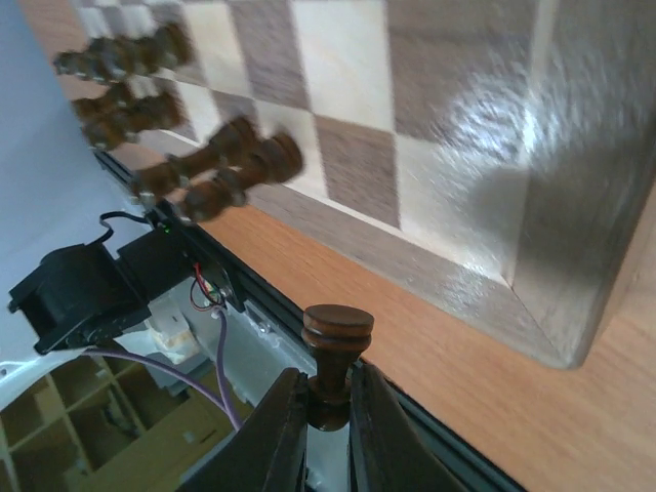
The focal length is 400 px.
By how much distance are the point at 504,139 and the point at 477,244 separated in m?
0.028

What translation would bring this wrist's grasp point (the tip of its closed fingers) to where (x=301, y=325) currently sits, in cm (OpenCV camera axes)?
(-2.1, 3.0, 21.5)

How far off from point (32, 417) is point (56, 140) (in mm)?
3056

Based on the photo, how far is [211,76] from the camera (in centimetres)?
14.9

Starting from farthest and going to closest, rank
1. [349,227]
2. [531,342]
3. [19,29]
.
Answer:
[19,29], [349,227], [531,342]

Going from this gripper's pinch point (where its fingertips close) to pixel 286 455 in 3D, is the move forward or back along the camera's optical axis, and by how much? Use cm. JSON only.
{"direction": "back", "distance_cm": 3.8}

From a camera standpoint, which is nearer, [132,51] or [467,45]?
[467,45]

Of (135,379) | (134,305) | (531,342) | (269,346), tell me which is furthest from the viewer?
(135,379)

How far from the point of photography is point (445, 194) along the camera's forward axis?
9.6 cm

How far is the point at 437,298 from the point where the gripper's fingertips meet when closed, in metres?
0.043

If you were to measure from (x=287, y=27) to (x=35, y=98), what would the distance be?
589mm

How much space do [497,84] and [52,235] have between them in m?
0.728

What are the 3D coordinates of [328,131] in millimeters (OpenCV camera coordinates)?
(0, -33, 116)

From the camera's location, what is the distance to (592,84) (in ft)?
0.201

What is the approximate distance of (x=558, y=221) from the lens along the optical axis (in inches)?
3.07

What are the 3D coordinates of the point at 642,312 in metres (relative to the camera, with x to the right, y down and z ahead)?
(0.080, 0.017, 0.101)

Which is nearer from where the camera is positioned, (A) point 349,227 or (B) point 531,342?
(B) point 531,342

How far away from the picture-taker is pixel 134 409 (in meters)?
2.791

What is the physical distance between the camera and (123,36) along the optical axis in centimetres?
19.3

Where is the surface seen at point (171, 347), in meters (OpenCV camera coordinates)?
(-0.326, 0.217, 0.835)

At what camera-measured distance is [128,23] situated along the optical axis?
179 mm

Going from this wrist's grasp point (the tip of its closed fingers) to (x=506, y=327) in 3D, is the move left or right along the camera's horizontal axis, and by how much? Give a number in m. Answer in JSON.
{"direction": "right", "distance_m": 0.045}

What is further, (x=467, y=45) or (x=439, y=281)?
(x=439, y=281)

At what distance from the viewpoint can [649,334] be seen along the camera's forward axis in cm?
10.3

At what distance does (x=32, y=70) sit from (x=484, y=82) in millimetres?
636

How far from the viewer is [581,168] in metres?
0.069
